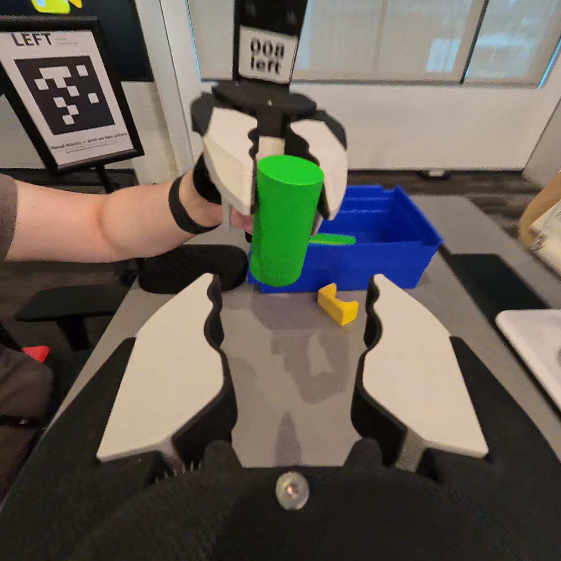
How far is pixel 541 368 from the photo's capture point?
351mm

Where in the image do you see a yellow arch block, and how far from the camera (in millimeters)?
(337, 303), 419 millimeters

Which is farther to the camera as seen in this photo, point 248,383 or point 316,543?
point 248,383

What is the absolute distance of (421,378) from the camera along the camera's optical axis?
0.073m

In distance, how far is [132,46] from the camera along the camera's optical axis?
1.154 m

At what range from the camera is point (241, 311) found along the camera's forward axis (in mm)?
459

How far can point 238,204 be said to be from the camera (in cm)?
13.0

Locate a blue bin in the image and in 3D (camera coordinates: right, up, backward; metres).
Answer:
[391,259], at (0.172, 0.031, -0.429)

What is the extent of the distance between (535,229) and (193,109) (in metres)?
0.420

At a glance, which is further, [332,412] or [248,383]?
[248,383]

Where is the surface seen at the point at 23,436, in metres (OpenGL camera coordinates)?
(-0.339, -0.209, -0.395)

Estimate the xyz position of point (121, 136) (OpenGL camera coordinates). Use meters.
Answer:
(-0.450, 0.408, -0.866)

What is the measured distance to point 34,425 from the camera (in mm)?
414

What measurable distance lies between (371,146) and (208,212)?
2.890 m

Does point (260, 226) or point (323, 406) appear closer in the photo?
point (260, 226)

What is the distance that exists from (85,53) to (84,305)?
603 millimetres

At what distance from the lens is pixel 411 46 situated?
2366 mm

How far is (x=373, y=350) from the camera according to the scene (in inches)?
3.26

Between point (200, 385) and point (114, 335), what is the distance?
0.421 m
